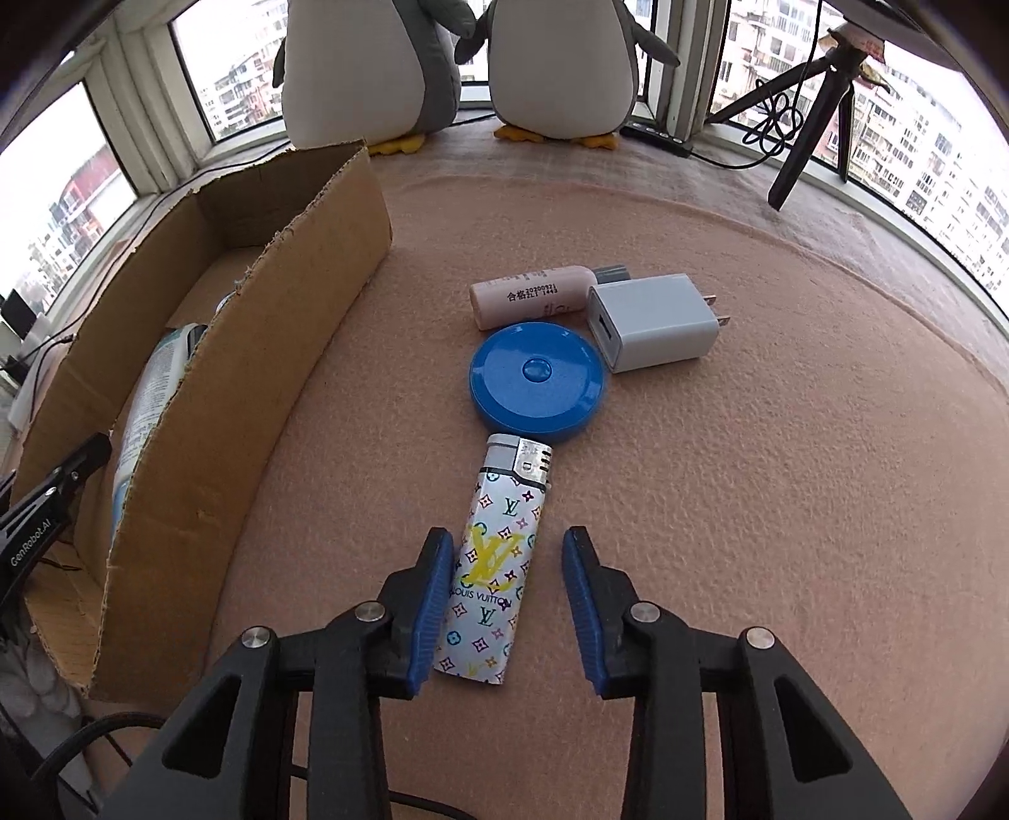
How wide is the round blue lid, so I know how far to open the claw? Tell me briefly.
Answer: For the round blue lid, the width is 4.9 cm.
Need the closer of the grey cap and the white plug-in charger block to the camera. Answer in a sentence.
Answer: For the grey cap versus the white plug-in charger block, closer to the camera is the white plug-in charger block.
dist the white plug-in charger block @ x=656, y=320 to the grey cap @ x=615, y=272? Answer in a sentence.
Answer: Measured point to point, the white plug-in charger block @ x=656, y=320 and the grey cap @ x=615, y=272 are 3.7 cm apart.
